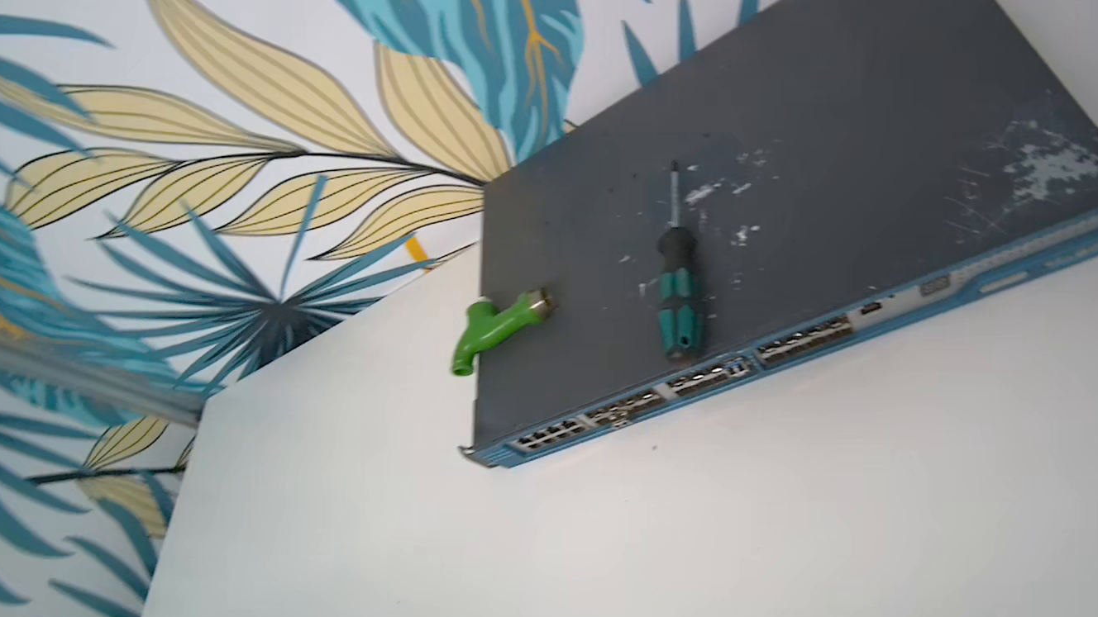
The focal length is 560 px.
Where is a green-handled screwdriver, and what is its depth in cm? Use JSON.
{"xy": [677, 298], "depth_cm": 36.4}
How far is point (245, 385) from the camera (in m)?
0.81
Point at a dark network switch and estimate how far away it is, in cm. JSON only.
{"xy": [820, 211], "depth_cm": 36.9}
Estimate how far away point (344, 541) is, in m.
0.55
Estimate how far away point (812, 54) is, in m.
0.43
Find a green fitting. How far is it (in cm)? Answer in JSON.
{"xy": [498, 323], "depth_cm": 46.4}
